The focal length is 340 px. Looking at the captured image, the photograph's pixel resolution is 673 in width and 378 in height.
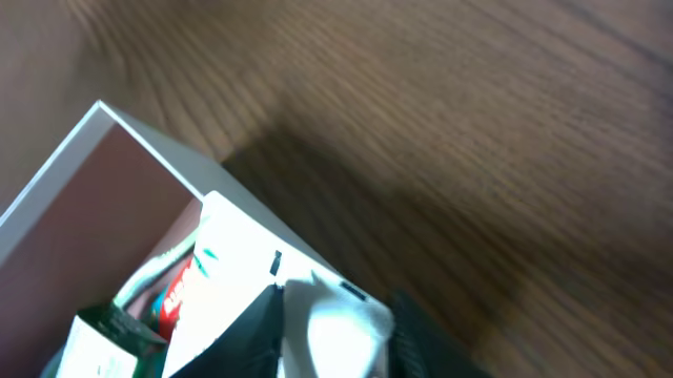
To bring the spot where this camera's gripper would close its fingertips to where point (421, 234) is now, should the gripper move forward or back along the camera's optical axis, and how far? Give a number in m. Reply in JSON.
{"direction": "forward", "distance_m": 0.089}

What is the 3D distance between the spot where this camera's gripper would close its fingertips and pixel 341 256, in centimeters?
10.0

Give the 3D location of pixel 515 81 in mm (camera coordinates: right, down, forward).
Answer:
(102, -60, 190)

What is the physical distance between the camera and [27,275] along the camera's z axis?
7.01 inches

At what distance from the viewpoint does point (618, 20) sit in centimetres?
18.2

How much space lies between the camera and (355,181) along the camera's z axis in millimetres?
204

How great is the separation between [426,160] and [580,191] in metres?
0.076

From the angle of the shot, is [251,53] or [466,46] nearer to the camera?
[466,46]

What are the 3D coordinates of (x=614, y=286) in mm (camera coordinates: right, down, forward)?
(127, 45, 152)

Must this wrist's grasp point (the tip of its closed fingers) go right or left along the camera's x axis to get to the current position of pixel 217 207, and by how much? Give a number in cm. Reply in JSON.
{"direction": "left", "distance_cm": 4.3}

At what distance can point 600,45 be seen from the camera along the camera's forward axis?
181 millimetres

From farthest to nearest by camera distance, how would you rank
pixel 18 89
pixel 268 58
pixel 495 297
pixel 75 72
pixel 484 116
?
1. pixel 18 89
2. pixel 75 72
3. pixel 268 58
4. pixel 484 116
5. pixel 495 297

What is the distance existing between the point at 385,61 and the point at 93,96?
26.3cm

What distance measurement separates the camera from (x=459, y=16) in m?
0.212

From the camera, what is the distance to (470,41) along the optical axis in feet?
0.672

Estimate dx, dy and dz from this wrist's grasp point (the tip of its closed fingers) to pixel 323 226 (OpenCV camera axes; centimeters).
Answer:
(-0.6, -1.2, 10.8)

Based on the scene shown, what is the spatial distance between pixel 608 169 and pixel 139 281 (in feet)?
0.904

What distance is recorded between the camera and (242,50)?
0.854ft

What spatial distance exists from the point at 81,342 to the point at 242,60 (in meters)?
0.207

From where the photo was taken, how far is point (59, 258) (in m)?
0.186

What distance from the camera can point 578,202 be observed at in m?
0.165

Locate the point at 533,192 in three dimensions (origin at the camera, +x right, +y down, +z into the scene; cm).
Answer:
(10.2, 0.3, 17.2)

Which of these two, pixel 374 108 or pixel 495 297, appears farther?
pixel 374 108

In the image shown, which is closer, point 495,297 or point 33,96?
point 495,297

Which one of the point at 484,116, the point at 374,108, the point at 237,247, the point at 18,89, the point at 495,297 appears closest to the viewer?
the point at 237,247

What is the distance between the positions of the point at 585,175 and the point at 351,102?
0.133 m

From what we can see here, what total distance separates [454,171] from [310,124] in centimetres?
9.5
